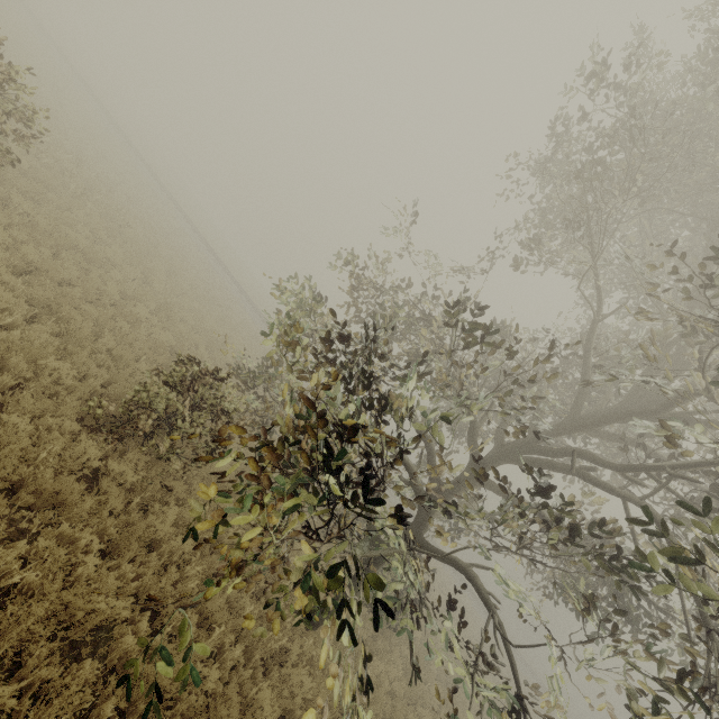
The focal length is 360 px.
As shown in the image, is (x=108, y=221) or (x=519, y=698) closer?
(x=519, y=698)

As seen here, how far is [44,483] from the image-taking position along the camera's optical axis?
5.30m

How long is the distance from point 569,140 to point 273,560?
11.0m

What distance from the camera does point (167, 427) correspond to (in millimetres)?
7566

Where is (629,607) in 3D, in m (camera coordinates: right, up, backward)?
(6.13, -5.62, -8.16)

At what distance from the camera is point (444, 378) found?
6.10 m

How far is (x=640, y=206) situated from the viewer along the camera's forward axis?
29.0 feet

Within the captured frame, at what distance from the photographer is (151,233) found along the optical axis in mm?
18922

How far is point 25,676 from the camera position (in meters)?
3.98

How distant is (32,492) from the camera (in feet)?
17.9

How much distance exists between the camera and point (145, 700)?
189 inches

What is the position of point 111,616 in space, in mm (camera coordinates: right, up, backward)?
(-3655, -3788, -5305)

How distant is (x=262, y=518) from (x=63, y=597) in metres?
3.19

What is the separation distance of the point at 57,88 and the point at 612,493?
110 feet

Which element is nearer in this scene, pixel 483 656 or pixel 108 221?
pixel 483 656

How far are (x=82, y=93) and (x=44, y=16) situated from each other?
23.1 meters

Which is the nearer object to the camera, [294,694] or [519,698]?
[519,698]

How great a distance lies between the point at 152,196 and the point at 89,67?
113ft

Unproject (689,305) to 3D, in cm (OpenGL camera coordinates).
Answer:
(859, 142, -937)

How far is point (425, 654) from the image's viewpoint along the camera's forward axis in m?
13.6

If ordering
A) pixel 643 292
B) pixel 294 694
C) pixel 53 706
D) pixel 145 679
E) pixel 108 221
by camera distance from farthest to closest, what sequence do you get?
1. pixel 108 221
2. pixel 643 292
3. pixel 294 694
4. pixel 145 679
5. pixel 53 706

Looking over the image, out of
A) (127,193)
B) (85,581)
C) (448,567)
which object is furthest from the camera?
(448,567)

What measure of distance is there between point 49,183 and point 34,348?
9.17 meters
